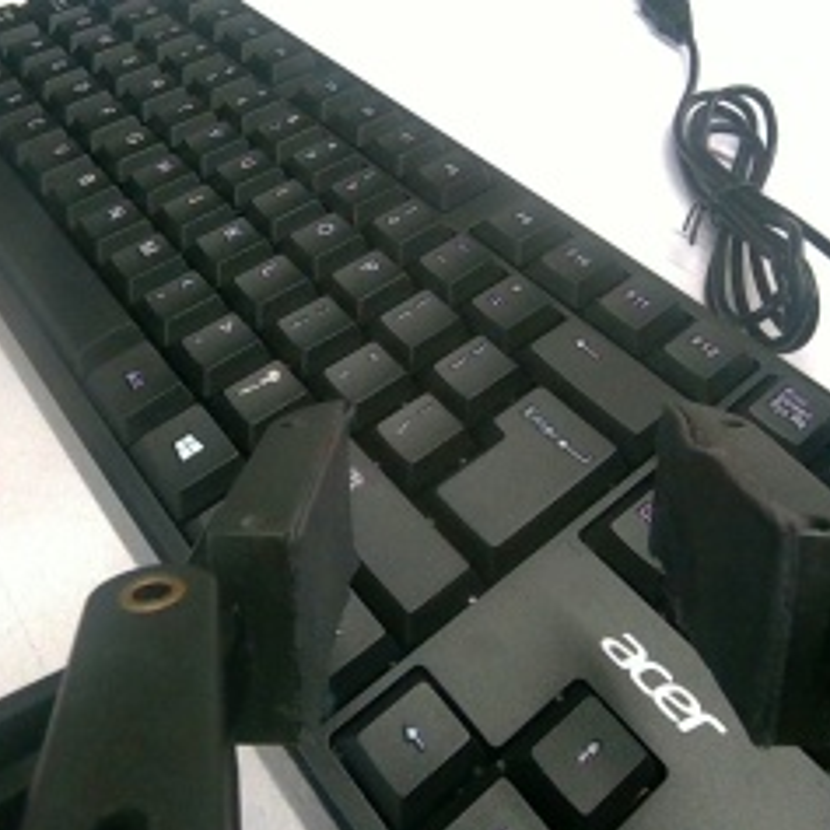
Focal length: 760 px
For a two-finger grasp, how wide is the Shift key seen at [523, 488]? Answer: 2.0 cm, roughly.
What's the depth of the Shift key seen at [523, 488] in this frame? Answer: About 14.2 cm from the camera.
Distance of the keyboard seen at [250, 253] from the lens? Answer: Roughly 18.6 cm.
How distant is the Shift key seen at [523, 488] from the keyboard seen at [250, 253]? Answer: Straight line: 9.2 cm.
